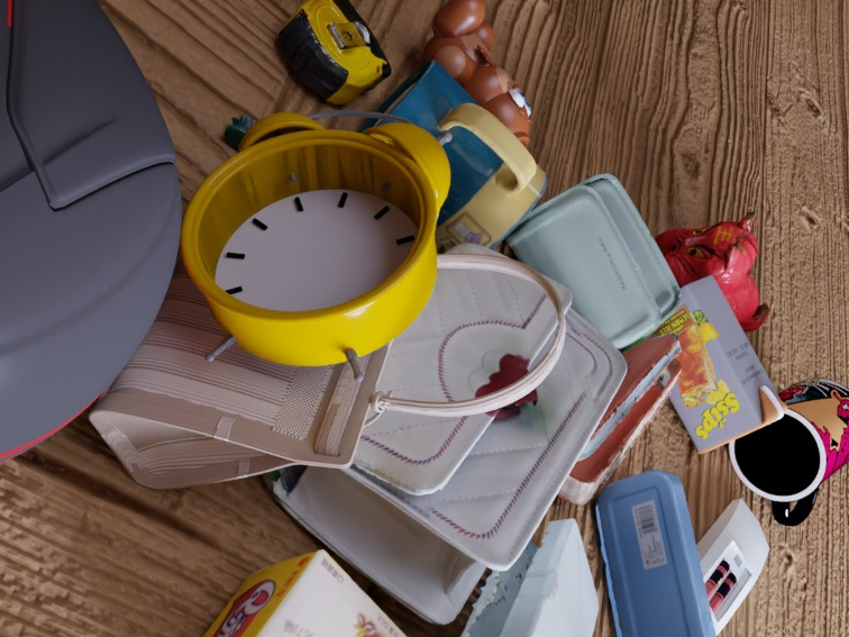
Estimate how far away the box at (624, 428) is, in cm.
73.9
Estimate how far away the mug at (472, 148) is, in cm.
65.6
